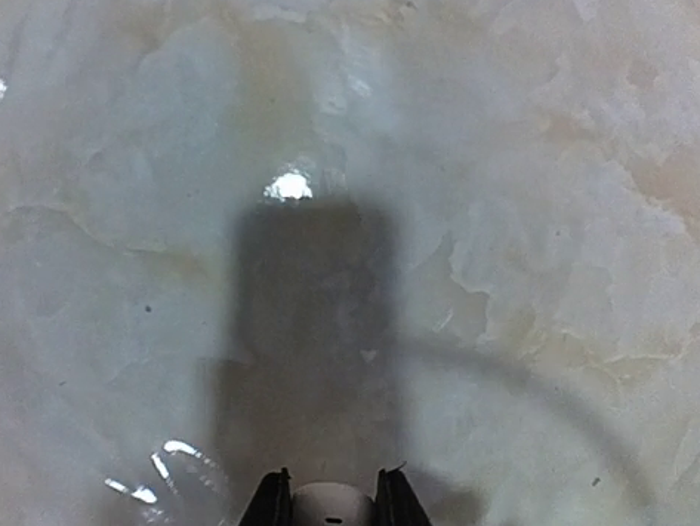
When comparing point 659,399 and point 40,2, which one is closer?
point 40,2

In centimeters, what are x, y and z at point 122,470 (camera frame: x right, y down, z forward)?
(-5.5, 5.1, 10.8)

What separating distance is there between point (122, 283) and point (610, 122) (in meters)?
0.13

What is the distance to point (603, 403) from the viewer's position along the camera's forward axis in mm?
119

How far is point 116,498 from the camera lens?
0.11 metres

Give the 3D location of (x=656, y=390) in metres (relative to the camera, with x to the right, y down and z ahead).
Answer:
(0.086, 0.036, 0.121)

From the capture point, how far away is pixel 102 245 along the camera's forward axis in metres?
0.10

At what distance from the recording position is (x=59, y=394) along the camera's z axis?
0.346ft

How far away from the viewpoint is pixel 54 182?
0.338ft

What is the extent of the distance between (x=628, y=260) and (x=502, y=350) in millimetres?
42

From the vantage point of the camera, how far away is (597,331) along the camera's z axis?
0.387 feet

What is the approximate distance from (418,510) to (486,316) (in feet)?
0.17

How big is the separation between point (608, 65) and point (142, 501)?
0.16 meters

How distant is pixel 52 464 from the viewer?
0.347ft

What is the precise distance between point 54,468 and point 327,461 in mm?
70

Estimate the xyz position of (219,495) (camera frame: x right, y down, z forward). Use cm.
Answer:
(-3.1, 5.6, 11.0)

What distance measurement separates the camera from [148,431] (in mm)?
108

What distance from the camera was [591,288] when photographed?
117mm

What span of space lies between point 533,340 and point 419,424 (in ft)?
0.11
